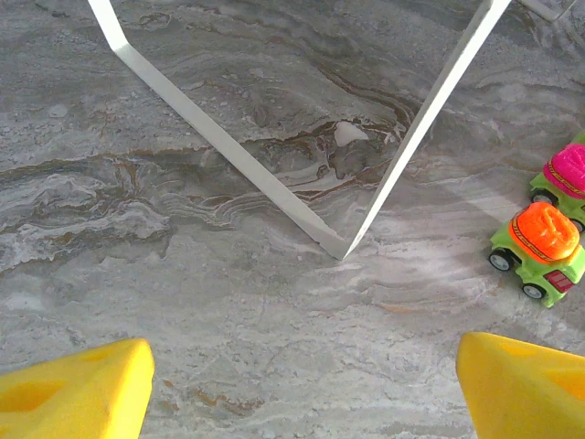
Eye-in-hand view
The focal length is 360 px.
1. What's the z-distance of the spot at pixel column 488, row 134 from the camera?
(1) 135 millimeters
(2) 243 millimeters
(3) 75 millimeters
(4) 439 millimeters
2
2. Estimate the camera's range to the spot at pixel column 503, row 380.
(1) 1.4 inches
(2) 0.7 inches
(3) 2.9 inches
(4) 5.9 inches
3
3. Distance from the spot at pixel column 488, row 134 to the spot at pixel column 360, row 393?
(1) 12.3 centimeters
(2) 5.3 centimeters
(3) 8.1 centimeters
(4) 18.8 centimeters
4
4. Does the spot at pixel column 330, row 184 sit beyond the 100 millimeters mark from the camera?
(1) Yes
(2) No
1
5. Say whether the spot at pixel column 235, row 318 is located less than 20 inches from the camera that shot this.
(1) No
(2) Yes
2
